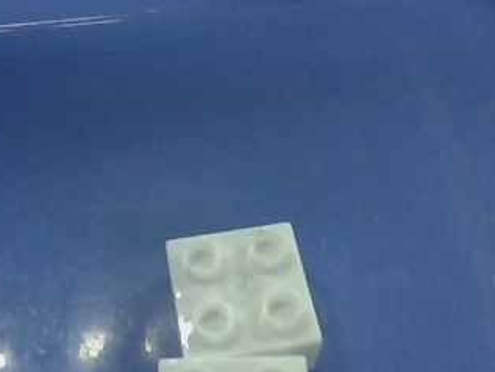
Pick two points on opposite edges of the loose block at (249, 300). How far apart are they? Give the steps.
Physical size ≈ 3.2 cm
Endpoints: (177, 312), (310, 291)
Apparent size = √((310 - 177)² + (312 - 291)²) = 135 px
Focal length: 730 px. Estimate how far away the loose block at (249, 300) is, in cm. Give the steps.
Depth = focal length × physical size / apparent size = 730 × 3.2 / 135 = 17.3 cm
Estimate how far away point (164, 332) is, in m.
0.188
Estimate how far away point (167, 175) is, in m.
0.215
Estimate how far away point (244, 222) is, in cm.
20.5
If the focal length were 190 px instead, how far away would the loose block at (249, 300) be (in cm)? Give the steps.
Depth = focal length × physical size / apparent size = 190 × 3.2 / 135 = 4.5 cm
